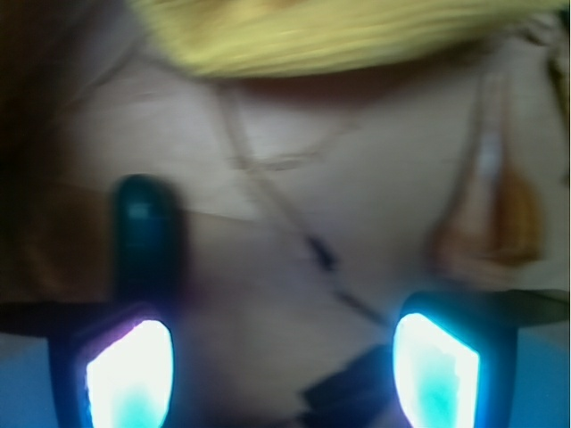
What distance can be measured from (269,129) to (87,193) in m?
0.074

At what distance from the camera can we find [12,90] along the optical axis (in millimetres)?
98

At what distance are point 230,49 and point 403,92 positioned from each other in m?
0.062

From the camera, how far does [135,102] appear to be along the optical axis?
10.2 centimetres

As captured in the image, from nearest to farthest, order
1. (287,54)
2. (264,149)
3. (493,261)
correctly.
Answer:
(287,54) < (493,261) < (264,149)

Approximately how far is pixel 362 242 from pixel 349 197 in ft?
0.058

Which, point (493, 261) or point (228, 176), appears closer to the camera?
point (493, 261)

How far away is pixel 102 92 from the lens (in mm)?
101

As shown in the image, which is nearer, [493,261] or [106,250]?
[493,261]

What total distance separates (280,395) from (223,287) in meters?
0.053

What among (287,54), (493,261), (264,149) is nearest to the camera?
(287,54)

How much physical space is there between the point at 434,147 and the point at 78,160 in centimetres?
12.9

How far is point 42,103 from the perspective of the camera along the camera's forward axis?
102mm

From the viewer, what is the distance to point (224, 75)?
0.226 ft

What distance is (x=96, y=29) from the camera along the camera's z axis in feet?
0.310

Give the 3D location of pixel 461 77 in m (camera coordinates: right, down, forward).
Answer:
(0.063, -0.047, 0.093)

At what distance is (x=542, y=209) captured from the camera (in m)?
0.099

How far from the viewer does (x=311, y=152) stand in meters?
0.103

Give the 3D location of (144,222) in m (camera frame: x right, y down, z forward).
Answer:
(-0.042, 0.001, 0.097)

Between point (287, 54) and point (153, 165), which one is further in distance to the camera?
point (153, 165)

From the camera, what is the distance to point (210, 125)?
0.102m

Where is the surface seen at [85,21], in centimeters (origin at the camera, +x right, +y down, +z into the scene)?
(-6.4, -6.8, 9.3)

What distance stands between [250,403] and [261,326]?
38 millimetres
